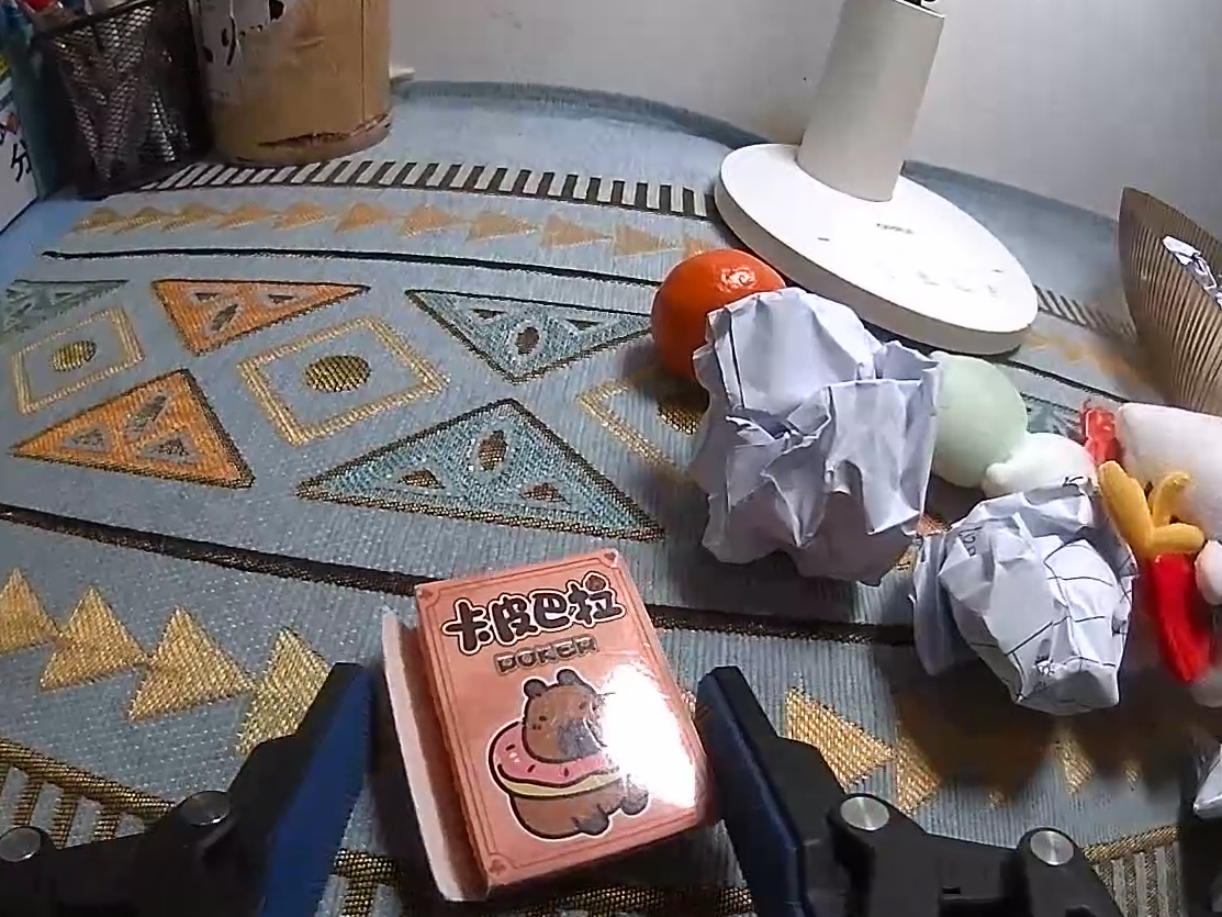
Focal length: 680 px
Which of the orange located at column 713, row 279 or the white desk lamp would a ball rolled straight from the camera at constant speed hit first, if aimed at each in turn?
the orange
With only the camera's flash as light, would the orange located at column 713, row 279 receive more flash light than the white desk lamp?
yes
